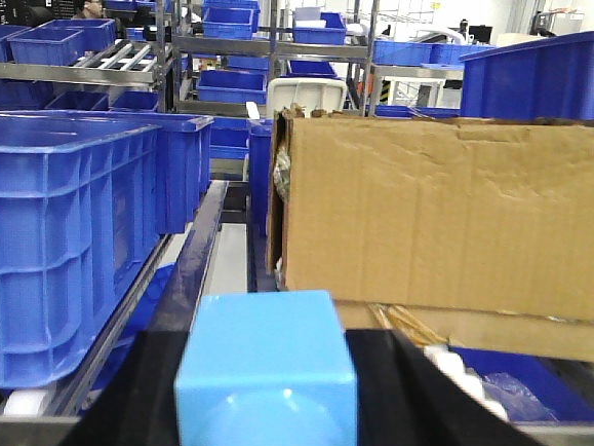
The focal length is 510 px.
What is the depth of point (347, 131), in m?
0.416
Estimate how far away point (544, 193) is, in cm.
41.2
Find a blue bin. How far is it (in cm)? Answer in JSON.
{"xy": [40, 226], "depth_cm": 32.5}
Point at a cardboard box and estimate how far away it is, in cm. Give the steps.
Location: (430, 206)
Edge pixels: (429, 324), (438, 121)
Size in the image = sqrt((438 - 429)^2 + (324 - 121)^2) = 203 px
Physical size ≈ 17.6 cm
Distance from the camera = focal length * physical size / size in the image = 510 * 17.6 / 203 = 44.2 cm
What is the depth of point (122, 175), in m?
0.501
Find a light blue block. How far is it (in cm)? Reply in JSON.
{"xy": [264, 339], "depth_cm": 9.3}
